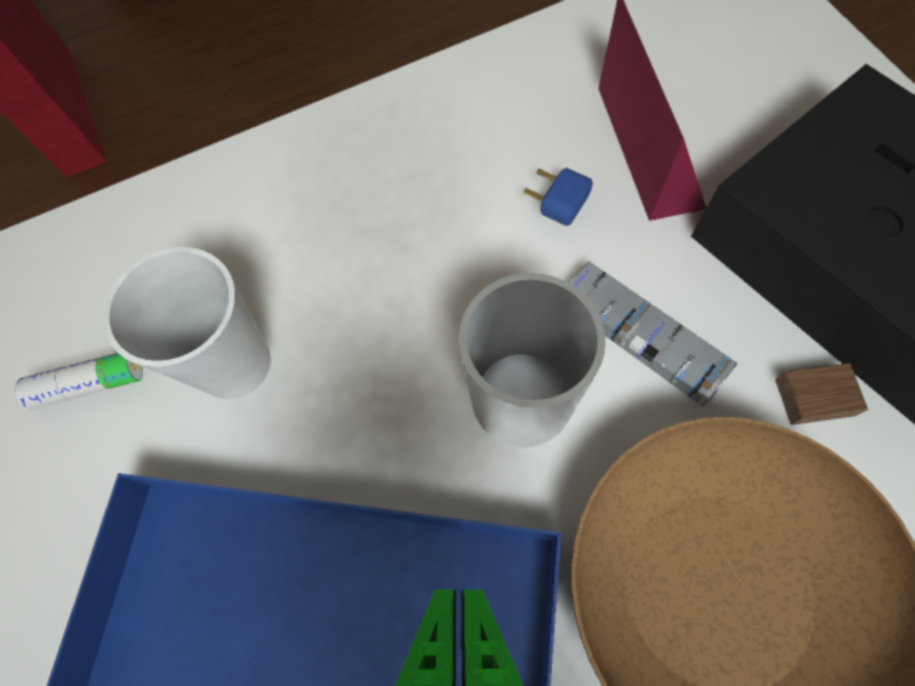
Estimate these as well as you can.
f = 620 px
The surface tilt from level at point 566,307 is 88 deg.
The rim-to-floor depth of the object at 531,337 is 95 mm.
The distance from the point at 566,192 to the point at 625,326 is 103 mm.
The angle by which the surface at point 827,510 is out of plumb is 44 deg.
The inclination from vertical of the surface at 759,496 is 59 deg.
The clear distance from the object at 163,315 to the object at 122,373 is 33 mm.
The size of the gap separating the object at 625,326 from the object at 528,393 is 34 mm.
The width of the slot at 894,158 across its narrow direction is 8 mm.
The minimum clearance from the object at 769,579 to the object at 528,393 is 33 mm.
